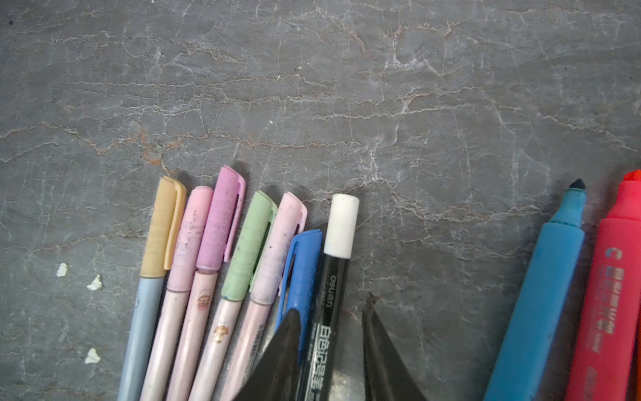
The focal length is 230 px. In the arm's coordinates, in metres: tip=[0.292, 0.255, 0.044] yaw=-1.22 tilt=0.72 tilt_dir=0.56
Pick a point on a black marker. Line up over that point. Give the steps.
Black marker: at (324, 330)
Going straight down, the gripper lands at: (333, 310)
Error right in the image: about -0.006 m
Error up in the image: about -0.010 m
Image right, in the arm's axes = (cos(yaw), sin(yaw)) = (cos(-1.22), sin(-1.22)) = (0.344, -0.939)
Image up, in the arm's axes = (-sin(yaw), cos(yaw)) = (0.939, 0.344)
Move = error right * image right + error up * image up = -0.006 * (0.344, -0.939) + (-0.010) * (0.939, 0.344) = (-0.011, 0.002) m
New position = tip + move = (0.292, 0.255) + (-0.011, 0.002) = (0.281, 0.257) m
Distance to move = sqrt((-0.011)^2 + 0.002^2) = 0.011 m
Lined up before moving (within 0.02 m)? 0.011 < 0.02, so yes
